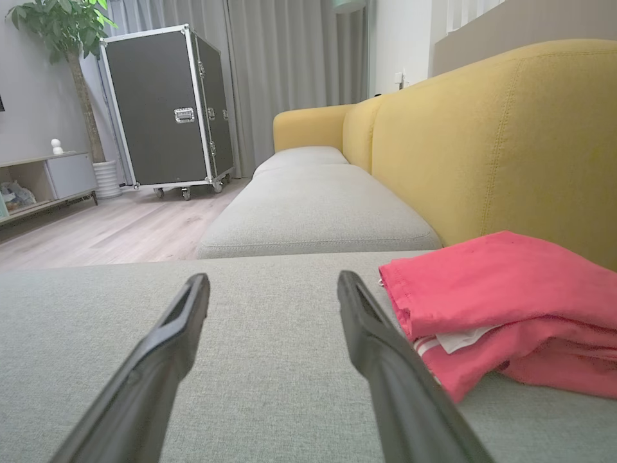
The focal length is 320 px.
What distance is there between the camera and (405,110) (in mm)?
1109

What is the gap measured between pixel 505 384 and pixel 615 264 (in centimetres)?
59.0

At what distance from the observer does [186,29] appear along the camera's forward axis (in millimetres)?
2325

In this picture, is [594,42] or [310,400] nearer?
[310,400]

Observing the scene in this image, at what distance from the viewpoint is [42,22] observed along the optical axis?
2.454 meters

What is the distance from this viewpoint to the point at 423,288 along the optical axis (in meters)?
0.307

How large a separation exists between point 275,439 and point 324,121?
2.781m

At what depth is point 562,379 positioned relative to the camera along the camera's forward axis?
0.767 feet

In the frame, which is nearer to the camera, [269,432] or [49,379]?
[269,432]

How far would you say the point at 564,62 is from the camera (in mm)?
560

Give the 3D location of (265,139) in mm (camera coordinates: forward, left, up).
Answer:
(3646, 490, 1039)

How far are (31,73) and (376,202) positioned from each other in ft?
10.815

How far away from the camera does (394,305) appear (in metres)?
0.330

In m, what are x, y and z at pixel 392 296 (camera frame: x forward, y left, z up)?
(0.323, -0.082, -0.065)

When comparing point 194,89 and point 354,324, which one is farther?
point 194,89

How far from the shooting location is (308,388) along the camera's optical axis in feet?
0.769

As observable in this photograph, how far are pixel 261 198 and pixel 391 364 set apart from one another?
2.939 feet

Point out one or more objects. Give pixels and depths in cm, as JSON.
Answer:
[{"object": "garment", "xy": [519, 308], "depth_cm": 23.2}, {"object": "potted plant", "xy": [63, 26], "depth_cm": 252.7}]
